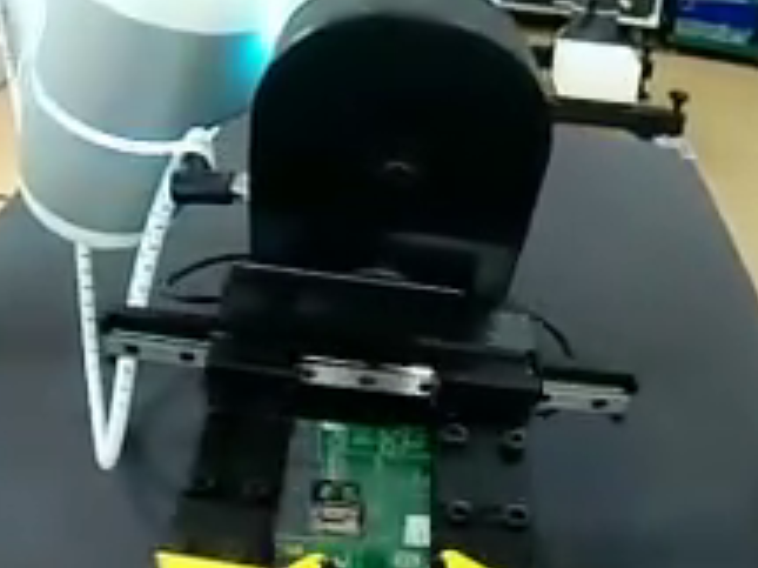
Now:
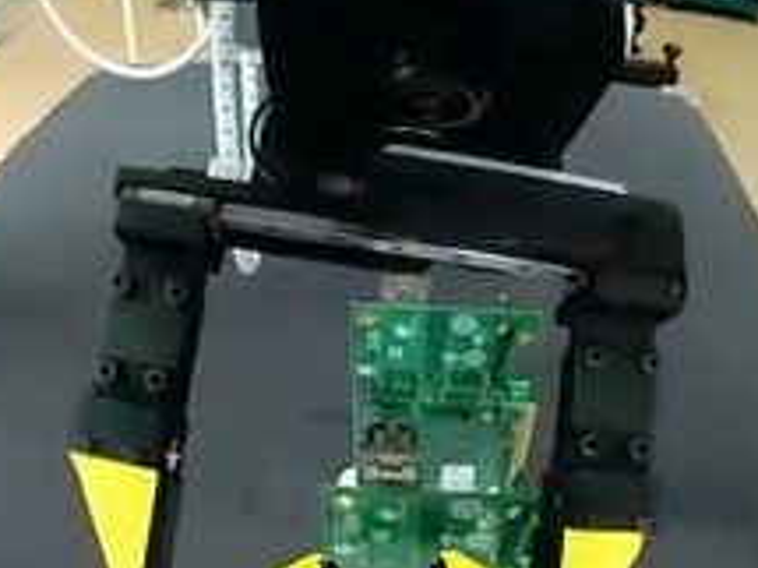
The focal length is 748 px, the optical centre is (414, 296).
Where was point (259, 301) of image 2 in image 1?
hidden
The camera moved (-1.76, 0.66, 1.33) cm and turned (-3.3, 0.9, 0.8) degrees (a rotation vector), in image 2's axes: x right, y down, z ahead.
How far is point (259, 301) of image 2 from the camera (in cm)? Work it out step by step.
Match in image 1: hidden, so can't triangulate
Estimated depth ≈ 47.6 cm
